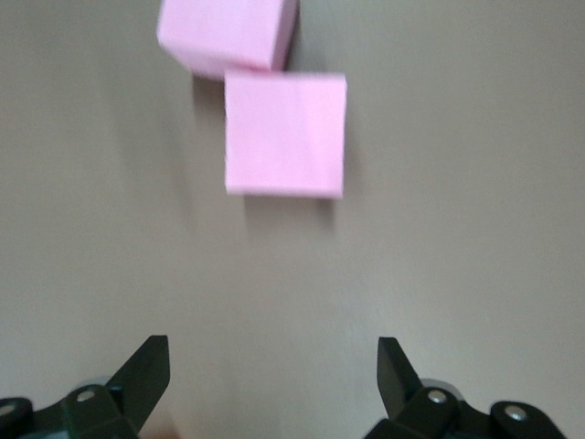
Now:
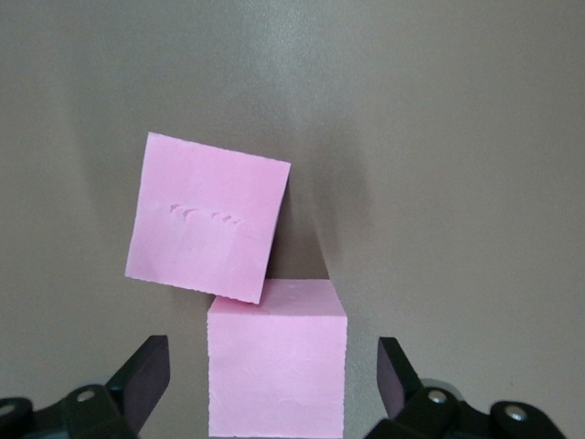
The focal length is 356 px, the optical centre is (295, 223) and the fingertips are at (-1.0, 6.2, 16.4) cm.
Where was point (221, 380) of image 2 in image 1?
[237, 139]
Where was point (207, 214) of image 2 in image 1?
out of view
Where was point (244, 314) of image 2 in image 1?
[258, 79]
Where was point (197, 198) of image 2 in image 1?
out of view
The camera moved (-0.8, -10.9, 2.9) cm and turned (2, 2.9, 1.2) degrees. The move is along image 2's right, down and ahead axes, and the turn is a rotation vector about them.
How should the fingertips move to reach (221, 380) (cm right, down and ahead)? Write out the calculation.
Same point in image 1: (237, 139)
Lens distortion: small
Without the rotation = (237, 139) rotated by (-2, -2.9, -1.2) degrees = (217, 153)
Parallax in y = 153 - 380 = -227 px
Pixels from centre = 153 - 223 = -70 px
Depth = (focal length * move down - pixels from centre * move ahead) / parallax = (356 * (-10.9) - (-70) * 2.9) / (-227) = (-3880.4 - (-203)) / (-227) = -3677.4 / (-227) = 16.2 cm
Right of the camera = (x - centre x) * depth / focal length = (221 - 295) * 16.2 / 356 = -3.4 cm
Down from the camera = (y - centre y) * depth / focal length = (380 - 223) * 16.2 / 356 = 7.1 cm
Offset = (right, down, depth) - fingertips = (-3.4, 7.1, 16.2) - (-1.0, 6.2, 16.4) = (-2.4, 0.9, -0.2) cm
If I closed now, would that point be between the fingertips? maybe
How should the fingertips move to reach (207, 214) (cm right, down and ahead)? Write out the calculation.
Same point in image 1: out of view, so can't triangulate
Depth ~ 15.0 cm
Right of the camera = (x - centre x) * depth / focal length = (207 - 295) * 15.0 / 356 = -3.7 cm
Down from the camera = (y - centre y) * depth / focal length = (214 - 223) * 15.0 / 356 = -0.4 cm
Offset = (right, down, depth) - fingertips = (-3.7, -0.4, 15.0) - (-1.0, 6.2, 16.4) = (-2.7, -6.6, -1.4) cm
If I closed now, would that point be between the fingertips? no
